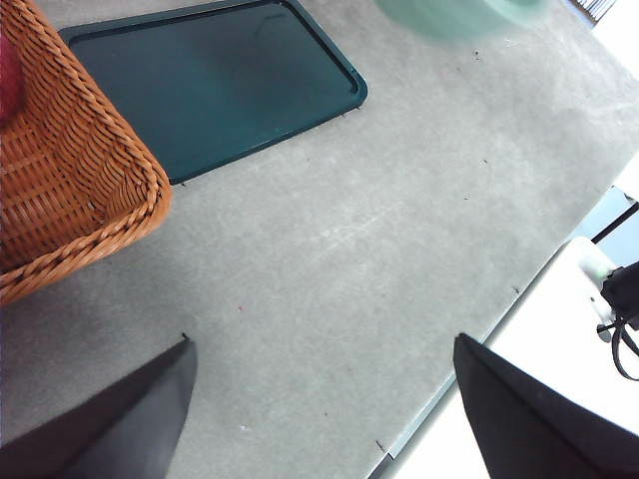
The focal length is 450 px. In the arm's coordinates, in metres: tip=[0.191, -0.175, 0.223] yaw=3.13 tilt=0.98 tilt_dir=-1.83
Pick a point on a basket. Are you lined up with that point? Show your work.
Basket: at (85, 190)
Spot straight below the gripper: (218, 456)
Offset right in the image ~ -0.115 m
Offset up in the image ~ 0.158 m
Image right, in the arm's axes = (cos(yaw), sin(yaw)) = (cos(3.13), sin(3.13)) = (-1.000, 0.012)
Image up, in the arm's axes = (-sin(yaw), cos(yaw)) = (-0.012, -1.000)
Move = offset right * image right + offset up * image up = -0.115 * (-1.000, 0.012) + 0.158 * (-0.012, -1.000) = (0.113, -0.159) m
Target = tip + move = (0.191, -0.175) + (0.113, -0.159) = (0.304, -0.334) m
Distance to move = sqrt(0.113**2 + (-0.159)**2) = 0.195 m
Lined up (within 0.02 m)? 0.195 >= 0.02, so no
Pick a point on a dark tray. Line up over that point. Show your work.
Dark tray: at (214, 82)
Spot straight below the gripper: (218, 456)
Offset right in the image ~ -0.048 m
Offset up in the image ~ 0.305 m
Image right, in the arm's axes = (cos(yaw), sin(yaw)) = (cos(3.13), sin(3.13)) = (-1.000, 0.012)
Image up, in the arm's axes = (-sin(yaw), cos(yaw)) = (-0.012, -1.000)
Move = offset right * image right + offset up * image up = -0.048 * (-1.000, 0.012) + 0.305 * (-0.012, -1.000) = (0.044, -0.306) m
Target = tip + move = (0.191, -0.175) + (0.044, -0.306) = (0.235, -0.481) m
Distance to move = sqrt(0.044**2 + (-0.306)**2) = 0.309 m
Lined up before moving (within 0.02 m)? 0.309 >= 0.02, so no
